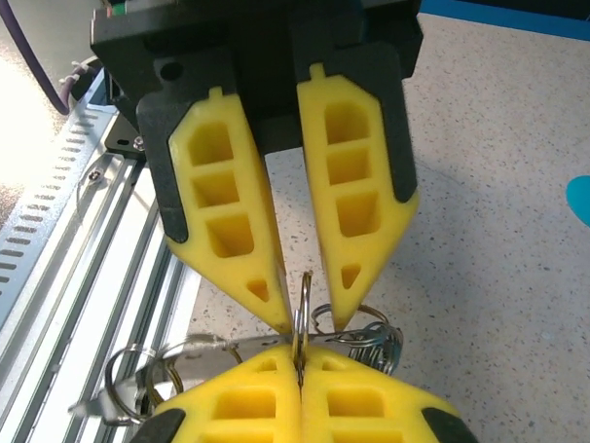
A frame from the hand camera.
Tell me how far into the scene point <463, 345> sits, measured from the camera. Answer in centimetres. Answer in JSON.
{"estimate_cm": 29.2}
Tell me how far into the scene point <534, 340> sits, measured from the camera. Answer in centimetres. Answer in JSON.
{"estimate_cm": 29.9}
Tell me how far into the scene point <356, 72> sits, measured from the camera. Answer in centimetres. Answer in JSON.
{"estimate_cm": 9.6}
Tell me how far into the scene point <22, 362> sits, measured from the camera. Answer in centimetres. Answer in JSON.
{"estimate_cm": 25.5}
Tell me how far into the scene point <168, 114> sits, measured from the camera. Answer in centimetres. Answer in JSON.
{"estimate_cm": 9.8}
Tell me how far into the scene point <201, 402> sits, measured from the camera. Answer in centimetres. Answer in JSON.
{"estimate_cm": 6.5}
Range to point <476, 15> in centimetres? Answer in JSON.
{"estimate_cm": 57.2}
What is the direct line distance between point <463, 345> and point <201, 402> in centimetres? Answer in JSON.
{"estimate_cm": 27.8}
